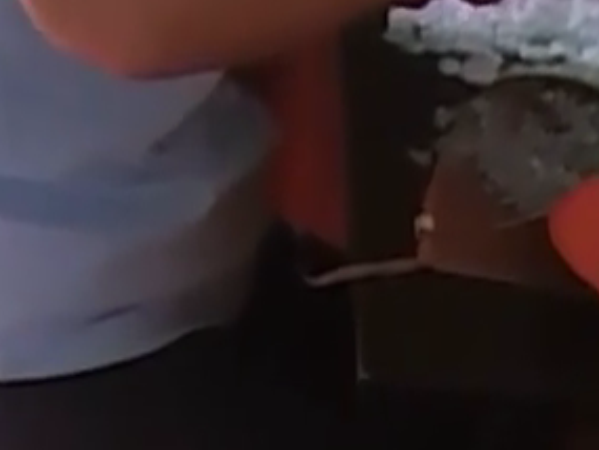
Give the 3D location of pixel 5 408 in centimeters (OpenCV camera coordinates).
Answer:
(-17.3, 10.8, 85.6)

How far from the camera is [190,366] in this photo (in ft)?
2.818

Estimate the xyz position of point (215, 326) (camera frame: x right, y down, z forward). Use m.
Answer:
(-0.052, 0.063, 0.912)

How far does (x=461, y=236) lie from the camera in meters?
0.722

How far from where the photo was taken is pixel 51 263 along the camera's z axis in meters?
0.848

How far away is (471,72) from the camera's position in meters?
1.036

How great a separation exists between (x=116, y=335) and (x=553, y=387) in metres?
0.344

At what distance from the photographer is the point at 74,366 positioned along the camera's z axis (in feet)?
2.854

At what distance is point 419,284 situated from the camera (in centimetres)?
68.6

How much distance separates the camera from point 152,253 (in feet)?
2.976

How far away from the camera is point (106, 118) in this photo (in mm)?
810

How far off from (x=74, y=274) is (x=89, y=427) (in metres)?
0.094

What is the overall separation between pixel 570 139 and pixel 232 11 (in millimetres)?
254

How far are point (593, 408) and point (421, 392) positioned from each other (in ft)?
0.258

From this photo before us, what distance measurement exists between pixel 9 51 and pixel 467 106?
0.296 metres

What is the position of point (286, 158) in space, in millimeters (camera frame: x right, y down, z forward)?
(-9, -44, 1004)

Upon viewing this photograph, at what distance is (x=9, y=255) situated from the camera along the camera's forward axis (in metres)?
0.852
